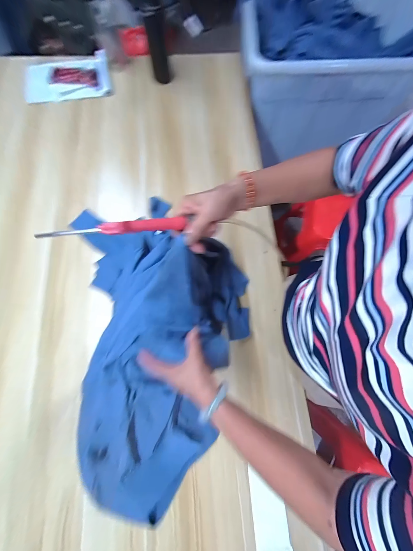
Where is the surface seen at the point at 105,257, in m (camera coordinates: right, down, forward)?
(-0.295, -0.054, 0.591)

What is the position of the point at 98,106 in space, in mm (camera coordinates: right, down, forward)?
(-375, -586, 700)

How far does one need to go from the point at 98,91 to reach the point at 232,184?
2.727ft

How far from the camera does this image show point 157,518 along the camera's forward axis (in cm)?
43.9

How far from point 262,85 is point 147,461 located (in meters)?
1.268

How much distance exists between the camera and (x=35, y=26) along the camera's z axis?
834 millimetres

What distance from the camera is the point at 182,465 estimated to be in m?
0.465

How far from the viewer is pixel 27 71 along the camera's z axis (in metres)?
0.724

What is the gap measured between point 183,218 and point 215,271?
247 millimetres

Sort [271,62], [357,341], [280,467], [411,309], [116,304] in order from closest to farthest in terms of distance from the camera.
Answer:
[411,309] → [357,341] → [280,467] → [116,304] → [271,62]

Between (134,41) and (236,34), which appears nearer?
(134,41)

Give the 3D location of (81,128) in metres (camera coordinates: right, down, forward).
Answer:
(-0.420, -0.495, 0.682)

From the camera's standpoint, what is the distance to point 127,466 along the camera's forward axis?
0.450m

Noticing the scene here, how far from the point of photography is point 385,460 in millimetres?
198

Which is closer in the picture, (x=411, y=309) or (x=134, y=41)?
(x=411, y=309)

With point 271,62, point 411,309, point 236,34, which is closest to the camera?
point 411,309

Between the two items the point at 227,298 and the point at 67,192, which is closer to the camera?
the point at 227,298

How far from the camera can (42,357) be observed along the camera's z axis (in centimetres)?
57.8

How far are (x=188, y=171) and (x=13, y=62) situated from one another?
75.6 centimetres

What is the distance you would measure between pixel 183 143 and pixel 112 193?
461 mm

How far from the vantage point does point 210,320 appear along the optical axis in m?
0.508

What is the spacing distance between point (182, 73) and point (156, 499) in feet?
4.439

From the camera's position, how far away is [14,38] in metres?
0.902
